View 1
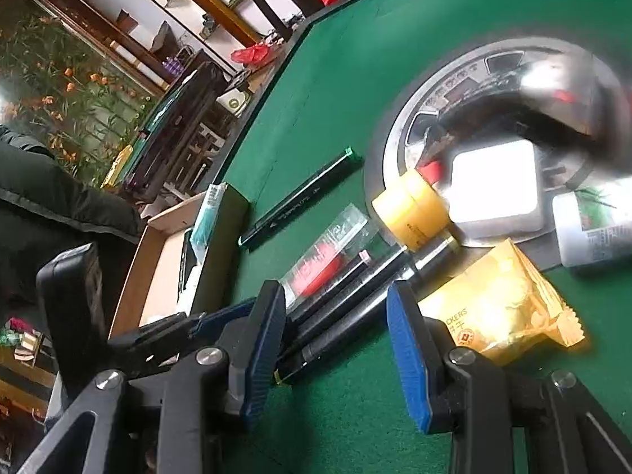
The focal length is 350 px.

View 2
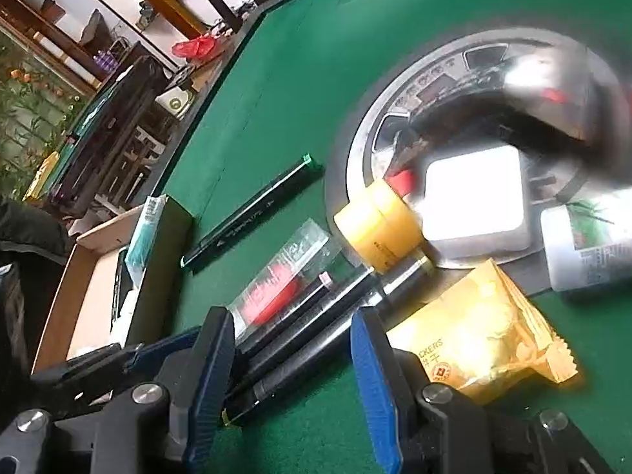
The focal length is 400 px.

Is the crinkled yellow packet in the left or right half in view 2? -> Right.
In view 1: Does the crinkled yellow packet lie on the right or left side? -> Right.
